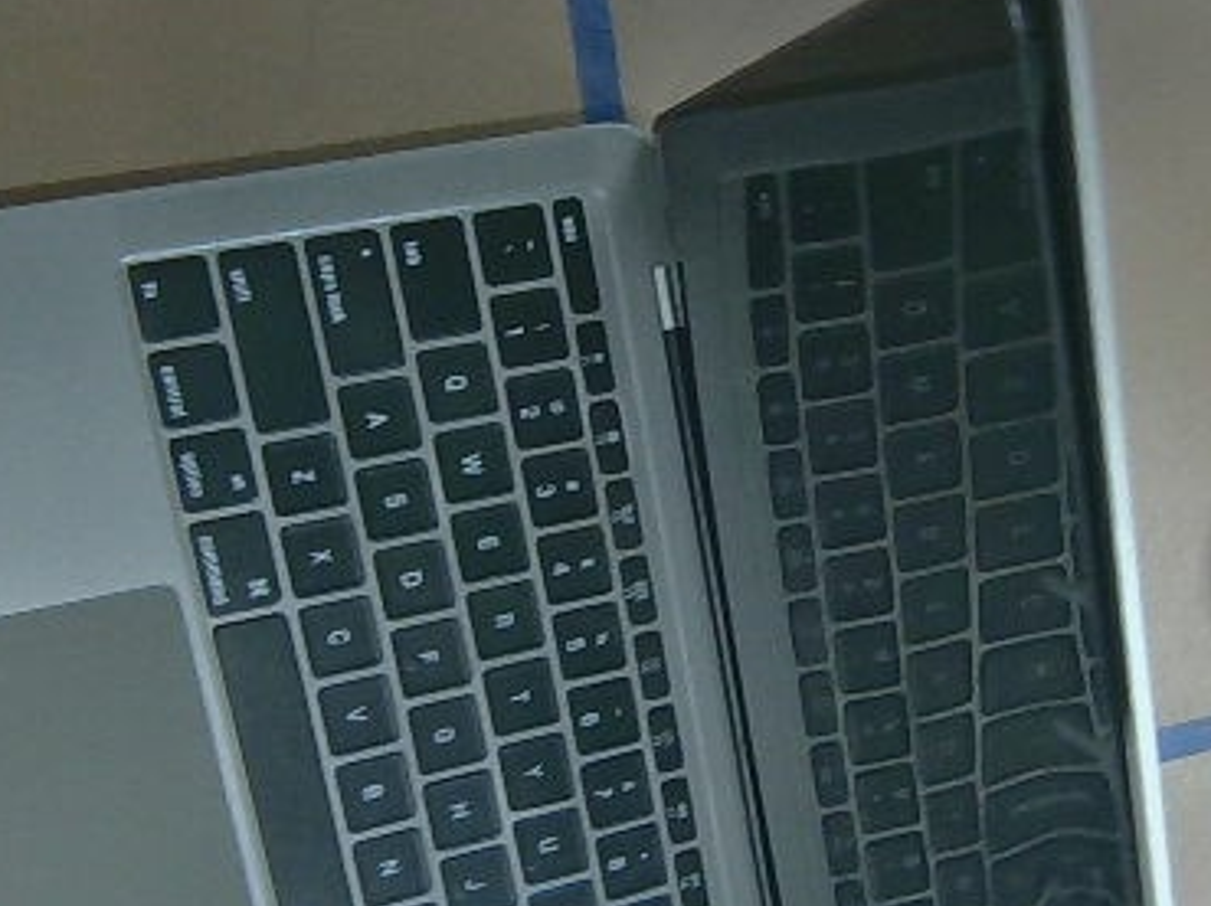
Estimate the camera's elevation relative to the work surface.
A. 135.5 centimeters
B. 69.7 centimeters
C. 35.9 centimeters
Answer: C
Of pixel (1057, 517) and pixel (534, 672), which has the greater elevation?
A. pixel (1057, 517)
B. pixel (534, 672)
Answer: A
